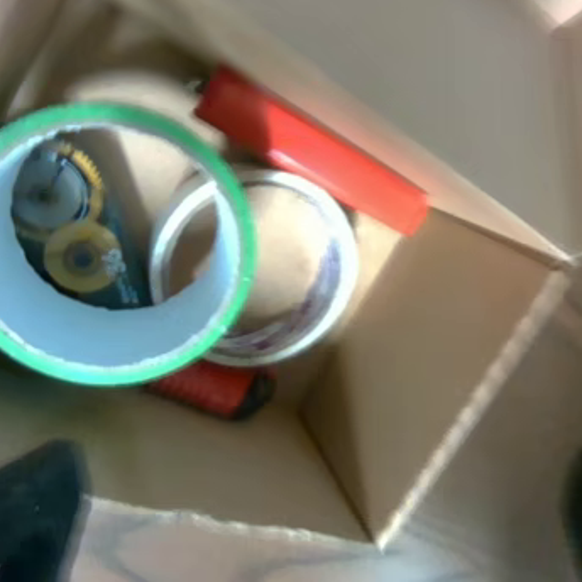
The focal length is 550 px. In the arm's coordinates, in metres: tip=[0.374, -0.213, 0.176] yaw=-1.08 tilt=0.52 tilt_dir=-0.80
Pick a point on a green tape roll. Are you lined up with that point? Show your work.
Green tape roll: at (93, 345)
Where the gripper would land: (129, 244)
Gap right in the picture ≈ -0.024 m
Gap up in the picture ≈ -0.017 m
Picture right, in the arm's axes = (cos(yaw), sin(yaw)) = (cos(-1.08), sin(-1.08)) = (0.471, -0.882)
Picture up, in the arm's axes = (-sin(yaw), cos(yaw)) = (0.882, 0.471)
Move = gap right × picture right + gap up × picture up = -0.024 × (0.471, -0.882) + (-0.017) × (0.882, 0.471) = (-0.026, 0.013) m
Goal = tip + move = (0.374, -0.213) + (-0.026, 0.013) = (0.348, -0.200) m
Length of the move = √((-0.026)² + 0.013²) = 0.029 m
Lined up (within 0.02 m)? 0.029 ≥ 0.02, so no
